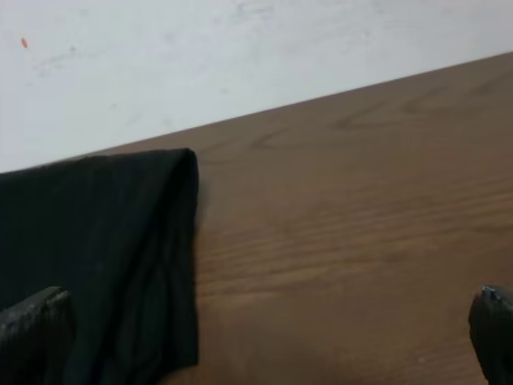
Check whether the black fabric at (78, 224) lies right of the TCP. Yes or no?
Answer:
No.
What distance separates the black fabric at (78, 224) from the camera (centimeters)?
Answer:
30.3
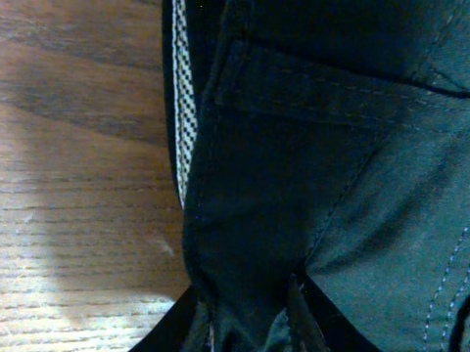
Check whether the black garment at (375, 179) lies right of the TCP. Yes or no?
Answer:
Yes.
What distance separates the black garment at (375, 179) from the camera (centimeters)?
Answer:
9.6
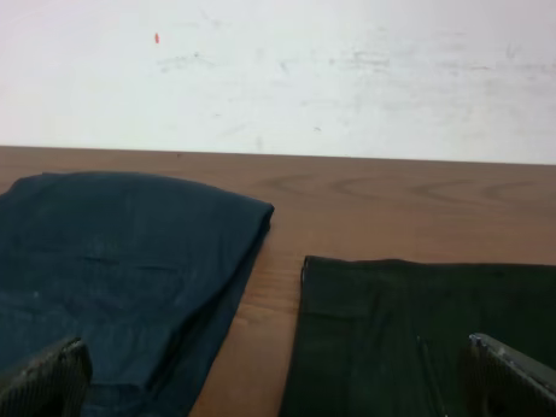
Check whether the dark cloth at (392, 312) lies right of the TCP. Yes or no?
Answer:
Yes.
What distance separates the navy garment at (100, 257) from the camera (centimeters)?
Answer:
31.7
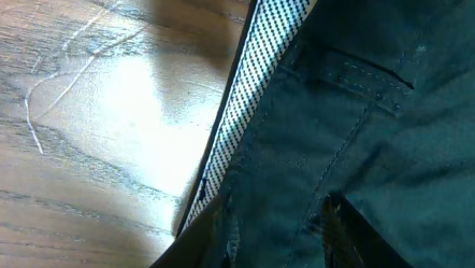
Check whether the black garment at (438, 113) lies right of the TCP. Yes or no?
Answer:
Yes.
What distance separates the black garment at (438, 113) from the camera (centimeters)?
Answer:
14.3
